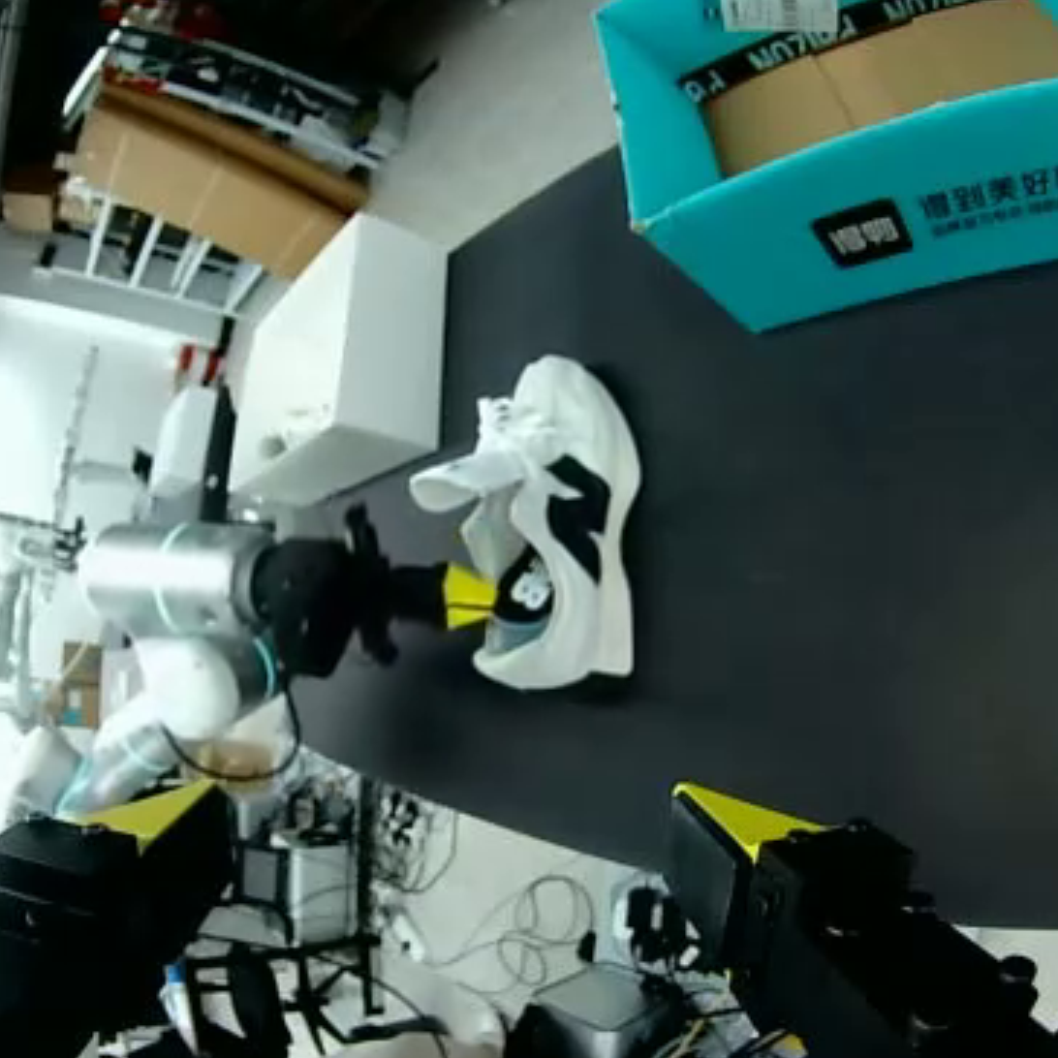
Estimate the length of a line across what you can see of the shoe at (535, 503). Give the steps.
Real size ~ 24.0 cm
Edges: (497, 399), (597, 669)
Size in pixels = sqrt((597 - 497)**2 + (669 - 399)**2) = 288 px
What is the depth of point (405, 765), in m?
0.698
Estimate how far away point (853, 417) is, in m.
0.341
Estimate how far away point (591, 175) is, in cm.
56.7
